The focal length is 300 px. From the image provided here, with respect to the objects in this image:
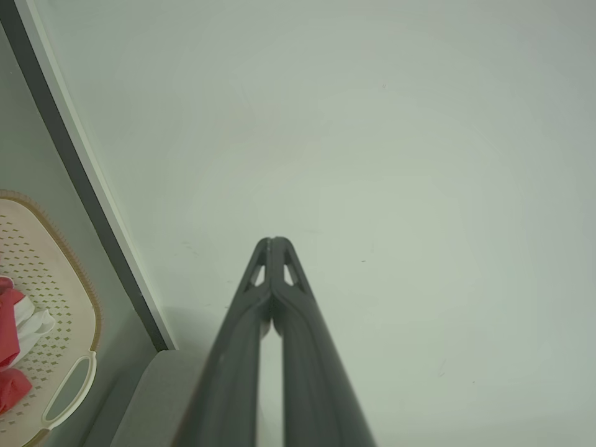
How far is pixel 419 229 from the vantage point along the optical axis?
564mm

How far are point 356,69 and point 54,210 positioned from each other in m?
0.57

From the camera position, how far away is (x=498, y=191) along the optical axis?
1.794 feet

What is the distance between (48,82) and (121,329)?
53.7 centimetres

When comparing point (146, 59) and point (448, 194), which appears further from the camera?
point (448, 194)

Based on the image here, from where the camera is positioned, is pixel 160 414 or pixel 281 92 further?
pixel 160 414

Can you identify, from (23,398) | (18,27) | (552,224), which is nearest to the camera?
(23,398)

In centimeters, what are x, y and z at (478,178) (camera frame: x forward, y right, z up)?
(54.0, 30.3, 7.5)

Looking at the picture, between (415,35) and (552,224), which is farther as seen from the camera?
(552,224)

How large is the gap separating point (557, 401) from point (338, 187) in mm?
733

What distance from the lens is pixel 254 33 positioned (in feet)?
1.49

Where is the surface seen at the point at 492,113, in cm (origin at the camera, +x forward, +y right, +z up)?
(50.0, 30.1, 17.1)

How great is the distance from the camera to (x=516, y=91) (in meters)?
0.48

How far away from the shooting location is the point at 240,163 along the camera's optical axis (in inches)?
21.47

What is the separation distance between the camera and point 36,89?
466mm

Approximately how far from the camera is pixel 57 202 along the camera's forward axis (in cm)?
51.7

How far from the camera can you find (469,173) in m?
0.54

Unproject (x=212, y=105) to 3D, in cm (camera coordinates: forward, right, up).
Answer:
(49.7, -14.1, 19.4)

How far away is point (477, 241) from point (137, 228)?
0.66 metres

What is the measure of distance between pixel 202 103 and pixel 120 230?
0.32 meters

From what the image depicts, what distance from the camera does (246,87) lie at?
487 mm

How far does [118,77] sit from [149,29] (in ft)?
0.30

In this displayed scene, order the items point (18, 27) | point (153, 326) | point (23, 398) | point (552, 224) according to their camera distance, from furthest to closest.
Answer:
point (153, 326)
point (552, 224)
point (18, 27)
point (23, 398)
